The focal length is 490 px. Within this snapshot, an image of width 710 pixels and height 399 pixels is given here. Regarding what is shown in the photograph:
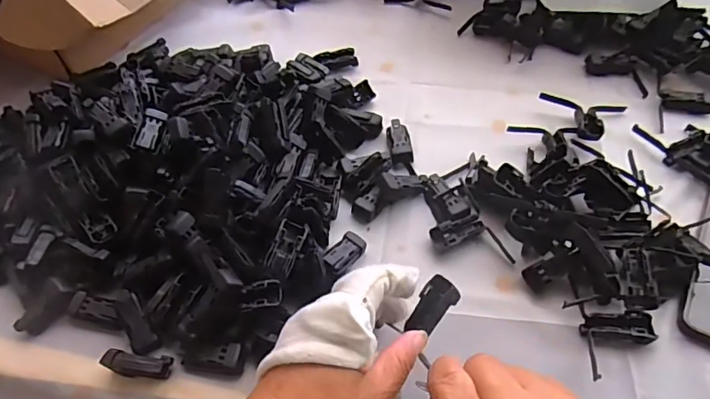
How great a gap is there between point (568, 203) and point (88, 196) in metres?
0.385

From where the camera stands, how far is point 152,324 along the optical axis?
1.208ft

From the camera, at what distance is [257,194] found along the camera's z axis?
398 mm

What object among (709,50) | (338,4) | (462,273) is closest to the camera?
(462,273)

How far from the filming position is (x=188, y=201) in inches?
15.35

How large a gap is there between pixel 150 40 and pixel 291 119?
24.6 centimetres

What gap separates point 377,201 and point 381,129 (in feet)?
0.296

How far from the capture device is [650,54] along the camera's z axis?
512mm

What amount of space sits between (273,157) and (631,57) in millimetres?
384

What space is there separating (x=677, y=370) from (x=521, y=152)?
217 millimetres

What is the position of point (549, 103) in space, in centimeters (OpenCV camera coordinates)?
(19.0, -9.2, 48.7)

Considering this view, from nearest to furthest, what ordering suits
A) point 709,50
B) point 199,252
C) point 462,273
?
point 199,252
point 462,273
point 709,50

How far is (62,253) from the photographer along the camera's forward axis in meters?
0.406

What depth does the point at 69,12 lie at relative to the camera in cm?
47.8

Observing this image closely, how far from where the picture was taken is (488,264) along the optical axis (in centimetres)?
40.0

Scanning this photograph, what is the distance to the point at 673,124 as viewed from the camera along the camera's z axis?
18.69 inches

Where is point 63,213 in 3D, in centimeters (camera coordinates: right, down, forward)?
(-23.9, 1.2, 40.5)

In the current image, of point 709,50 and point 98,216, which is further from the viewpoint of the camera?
point 709,50

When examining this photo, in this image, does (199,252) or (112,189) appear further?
(112,189)

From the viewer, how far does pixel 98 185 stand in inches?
16.03

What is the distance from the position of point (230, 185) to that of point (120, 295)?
0.385 feet

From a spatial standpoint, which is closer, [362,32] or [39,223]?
[39,223]

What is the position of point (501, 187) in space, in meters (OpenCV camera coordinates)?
(0.117, -0.009, 0.398)
